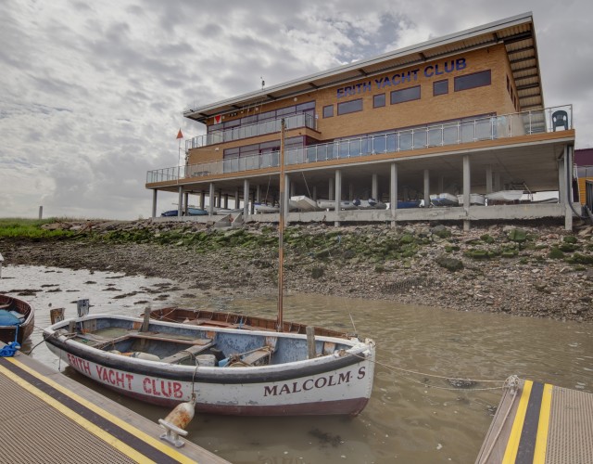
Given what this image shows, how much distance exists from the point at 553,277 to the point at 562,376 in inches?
329

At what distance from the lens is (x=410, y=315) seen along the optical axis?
12695 millimetres

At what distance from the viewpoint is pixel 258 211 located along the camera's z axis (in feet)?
100

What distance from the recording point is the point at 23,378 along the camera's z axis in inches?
215

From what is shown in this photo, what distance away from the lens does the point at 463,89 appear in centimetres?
2452

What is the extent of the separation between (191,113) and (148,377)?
37.0m

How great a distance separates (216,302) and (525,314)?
11.3 m

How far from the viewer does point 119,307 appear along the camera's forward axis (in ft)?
47.2

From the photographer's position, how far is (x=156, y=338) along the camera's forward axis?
26.1 feet

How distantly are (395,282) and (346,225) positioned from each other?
29.4ft

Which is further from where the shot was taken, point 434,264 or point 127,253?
point 127,253

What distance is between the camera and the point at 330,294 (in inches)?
648

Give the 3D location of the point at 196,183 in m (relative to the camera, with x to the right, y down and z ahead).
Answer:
(-9.24, -4.51, 34.41)

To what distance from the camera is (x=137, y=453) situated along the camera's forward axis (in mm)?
3814

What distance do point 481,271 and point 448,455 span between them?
1251 centimetres

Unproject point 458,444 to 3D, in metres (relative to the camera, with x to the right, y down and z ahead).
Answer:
(2.21, 2.90, 5.08)

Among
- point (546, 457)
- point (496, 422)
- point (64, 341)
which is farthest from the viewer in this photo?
point (64, 341)

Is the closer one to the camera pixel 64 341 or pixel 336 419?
pixel 336 419

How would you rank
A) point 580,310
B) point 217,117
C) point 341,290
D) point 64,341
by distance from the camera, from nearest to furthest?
point 64,341 < point 580,310 < point 341,290 < point 217,117

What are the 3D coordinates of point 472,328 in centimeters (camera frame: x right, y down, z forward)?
(519, 283, 1096)

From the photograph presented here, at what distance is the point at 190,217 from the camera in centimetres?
3441

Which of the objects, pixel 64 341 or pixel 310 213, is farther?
pixel 310 213

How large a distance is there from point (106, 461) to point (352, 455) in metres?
2.96
